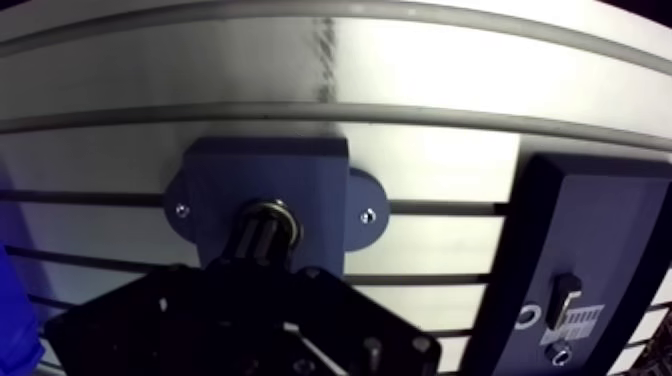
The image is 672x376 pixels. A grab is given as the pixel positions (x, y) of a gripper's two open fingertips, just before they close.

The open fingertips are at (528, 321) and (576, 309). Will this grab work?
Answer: Yes

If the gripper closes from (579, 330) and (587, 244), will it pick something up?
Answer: No

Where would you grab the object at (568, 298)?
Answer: [[535, 304], [578, 299]]

